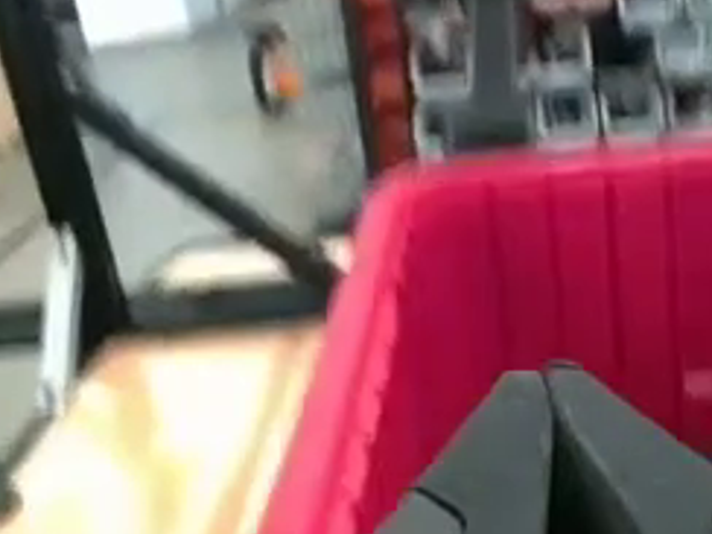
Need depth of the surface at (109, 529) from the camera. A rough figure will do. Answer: roughly 62 centimetres
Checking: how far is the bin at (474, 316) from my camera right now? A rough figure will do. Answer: roughly 53 centimetres
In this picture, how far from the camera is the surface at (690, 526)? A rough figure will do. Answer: roughly 7 centimetres
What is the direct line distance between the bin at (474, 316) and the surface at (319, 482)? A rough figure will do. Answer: roughly 26 centimetres
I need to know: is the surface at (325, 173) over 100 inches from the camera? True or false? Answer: true
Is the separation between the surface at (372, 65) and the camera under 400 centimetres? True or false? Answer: true
